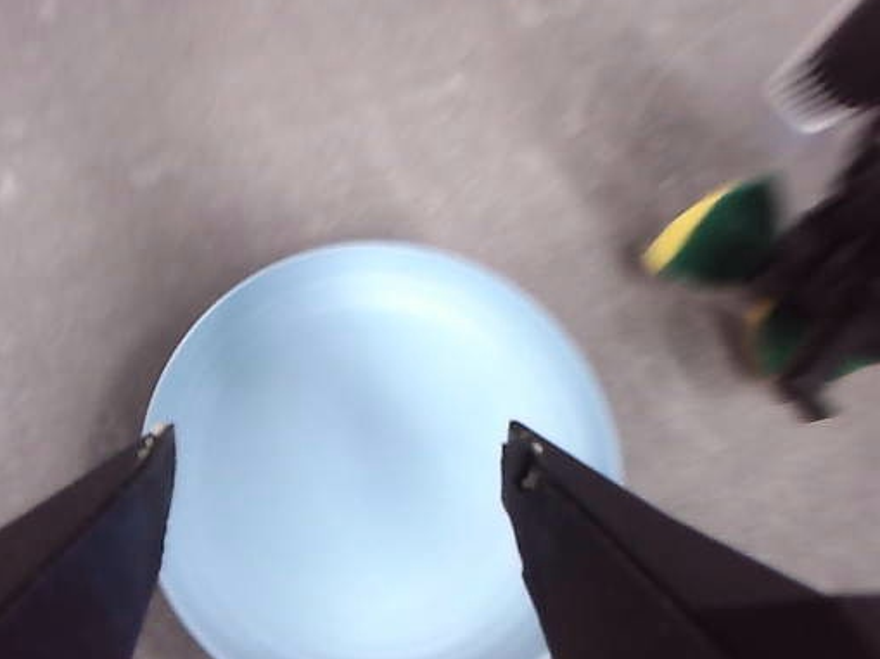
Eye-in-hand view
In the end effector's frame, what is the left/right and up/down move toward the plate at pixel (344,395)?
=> 0.1 inches right and 4.0 inches down
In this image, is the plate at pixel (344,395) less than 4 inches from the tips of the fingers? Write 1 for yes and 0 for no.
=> 0
